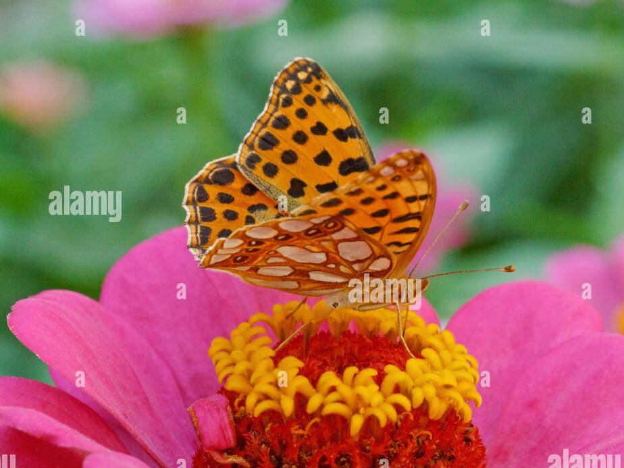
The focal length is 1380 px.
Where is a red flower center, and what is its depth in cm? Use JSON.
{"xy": [344, 452], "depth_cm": 14.5}
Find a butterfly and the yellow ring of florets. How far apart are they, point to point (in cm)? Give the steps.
Butterfly: at (309, 196), depth ≈ 15.6 cm
Yellow ring of florets: at (353, 386), depth ≈ 14.8 cm
Gap in the image plane ≈ 2.2 cm
Depth gap = 15.6 − 14.8 = 0.8 cm
Total distance = √(gap in the image plane² + depth gap²) = √(2.2² + 0.8²) = 2.3 cm
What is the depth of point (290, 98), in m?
0.155
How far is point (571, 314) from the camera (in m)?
0.165
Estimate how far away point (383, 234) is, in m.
0.145
